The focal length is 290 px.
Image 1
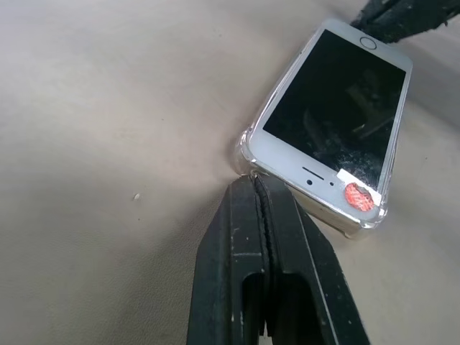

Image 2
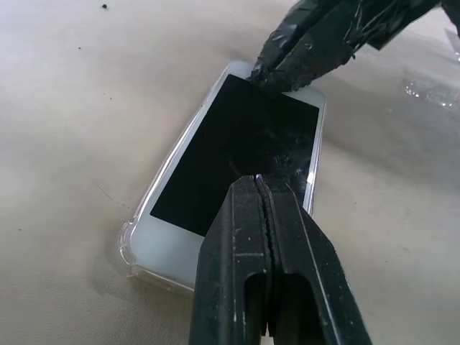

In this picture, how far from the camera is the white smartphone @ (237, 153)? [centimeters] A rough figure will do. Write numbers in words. Twelve centimetres
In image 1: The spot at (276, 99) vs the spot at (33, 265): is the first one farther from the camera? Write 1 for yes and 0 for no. 1
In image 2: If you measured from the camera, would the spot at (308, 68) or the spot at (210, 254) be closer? The spot at (210, 254)
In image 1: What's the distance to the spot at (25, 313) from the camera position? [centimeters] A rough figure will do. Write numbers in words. Seven centimetres
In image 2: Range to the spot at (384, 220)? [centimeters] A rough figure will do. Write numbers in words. Twelve centimetres
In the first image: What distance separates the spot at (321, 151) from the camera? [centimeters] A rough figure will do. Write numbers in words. Eleven centimetres
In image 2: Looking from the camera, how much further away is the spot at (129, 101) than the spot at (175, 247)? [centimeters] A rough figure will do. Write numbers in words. Four centimetres
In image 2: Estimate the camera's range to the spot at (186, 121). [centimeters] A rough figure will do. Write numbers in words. Thirteen centimetres
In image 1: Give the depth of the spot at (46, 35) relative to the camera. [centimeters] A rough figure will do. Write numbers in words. Twelve centimetres
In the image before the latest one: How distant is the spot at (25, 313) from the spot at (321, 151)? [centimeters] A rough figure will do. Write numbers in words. Eleven centimetres
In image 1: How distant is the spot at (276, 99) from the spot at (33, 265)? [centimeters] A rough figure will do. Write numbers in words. Ten centimetres
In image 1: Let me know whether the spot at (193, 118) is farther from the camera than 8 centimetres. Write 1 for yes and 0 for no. 1
